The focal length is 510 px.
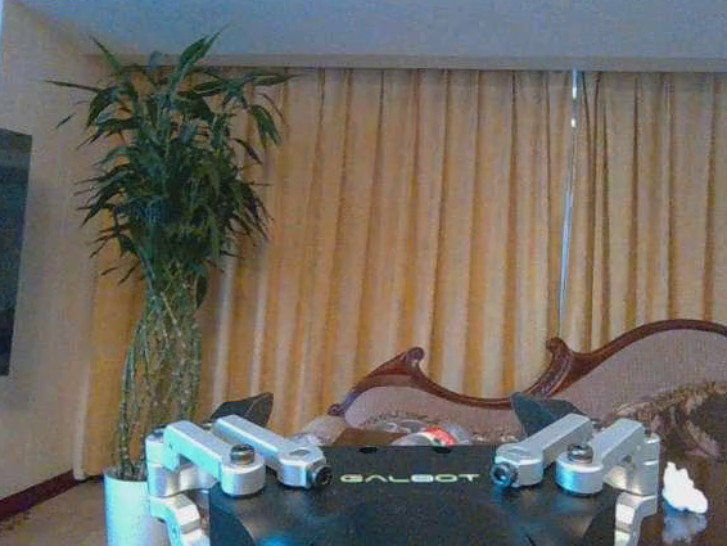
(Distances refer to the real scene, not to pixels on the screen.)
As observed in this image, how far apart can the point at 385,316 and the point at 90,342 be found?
5.308 feet

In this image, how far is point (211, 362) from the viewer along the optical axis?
262.8 cm

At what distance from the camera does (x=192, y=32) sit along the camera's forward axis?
2383mm

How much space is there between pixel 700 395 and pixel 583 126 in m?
1.475

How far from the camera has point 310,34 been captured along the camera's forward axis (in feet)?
7.661

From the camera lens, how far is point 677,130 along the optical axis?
2.545 m

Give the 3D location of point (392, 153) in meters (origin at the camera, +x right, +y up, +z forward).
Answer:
(0.154, 0.629, 2.681)

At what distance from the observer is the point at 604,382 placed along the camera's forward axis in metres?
1.920

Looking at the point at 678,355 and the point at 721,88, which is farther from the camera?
the point at 721,88

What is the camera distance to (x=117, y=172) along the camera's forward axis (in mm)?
1966

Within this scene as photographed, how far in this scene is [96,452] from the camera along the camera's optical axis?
270.4 cm

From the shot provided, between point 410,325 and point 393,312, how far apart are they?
10.9 centimetres

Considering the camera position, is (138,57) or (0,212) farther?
(138,57)

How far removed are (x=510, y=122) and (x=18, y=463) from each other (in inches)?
114.18

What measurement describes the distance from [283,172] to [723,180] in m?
2.239

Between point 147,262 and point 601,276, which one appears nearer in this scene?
point 147,262

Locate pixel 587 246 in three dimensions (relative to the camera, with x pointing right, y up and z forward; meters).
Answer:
(1.121, 0.134, 2.510)

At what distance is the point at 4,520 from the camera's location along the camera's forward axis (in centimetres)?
221.4

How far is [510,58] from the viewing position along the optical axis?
248.9 centimetres

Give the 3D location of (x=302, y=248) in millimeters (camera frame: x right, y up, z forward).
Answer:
(-322, 128, 2691)

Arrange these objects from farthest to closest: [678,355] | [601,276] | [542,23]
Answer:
[601,276] > [542,23] > [678,355]

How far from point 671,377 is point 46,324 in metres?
2.763

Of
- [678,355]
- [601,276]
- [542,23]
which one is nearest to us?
[678,355]
